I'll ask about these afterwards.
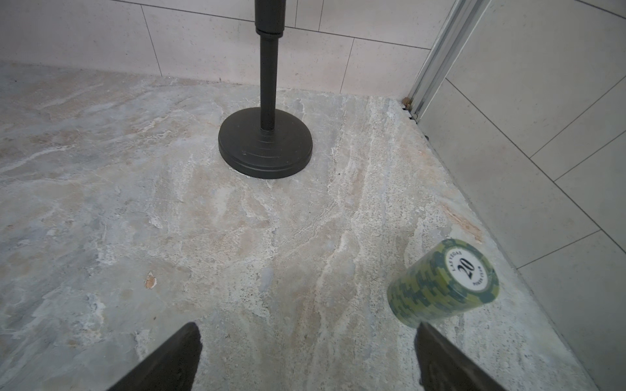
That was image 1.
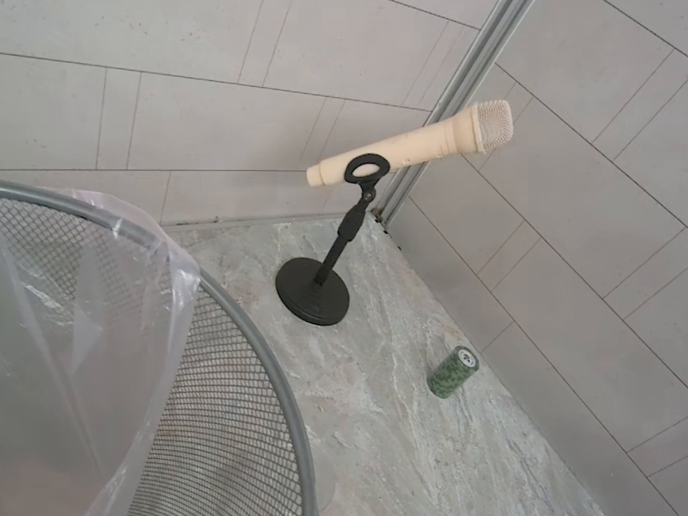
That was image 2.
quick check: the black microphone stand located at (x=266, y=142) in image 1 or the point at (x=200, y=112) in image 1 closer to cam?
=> the black microphone stand located at (x=266, y=142) in image 1
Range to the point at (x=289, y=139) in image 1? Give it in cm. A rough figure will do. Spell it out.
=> twenty-six centimetres
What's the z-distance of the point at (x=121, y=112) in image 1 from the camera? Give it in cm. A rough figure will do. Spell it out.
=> twenty-eight centimetres
